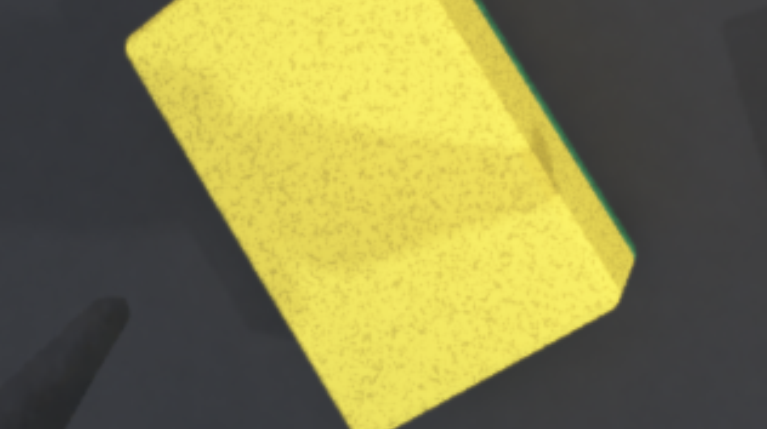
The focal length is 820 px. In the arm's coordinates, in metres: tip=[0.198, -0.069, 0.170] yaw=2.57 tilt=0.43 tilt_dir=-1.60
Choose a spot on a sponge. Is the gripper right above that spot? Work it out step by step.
Sponge: at (382, 153)
Going straight down, the gripper lands at: (606, 194)
Offset right in the image ≈ -0.041 m
Offset up in the image ≈ 0.013 m
Image right, in the arm's axes = (cos(yaw), sin(yaw)) = (cos(2.57), sin(2.57)) = (-0.841, 0.541)
Image up, in the arm's axes = (-sin(yaw), cos(yaw)) = (-0.541, -0.841)
Move = offset right × image right + offset up × image up = -0.041 × (-0.841, 0.541) + 0.013 × (-0.541, -0.841) = (0.027, -0.033) m
Target = tip + move = (0.198, -0.069) + (0.027, -0.033) = (0.225, -0.102) m
Distance to move = √(0.027² + (-0.033)²) = 0.043 m
Lined up (within 0.02 m)? 0.043 ≥ 0.02, so no
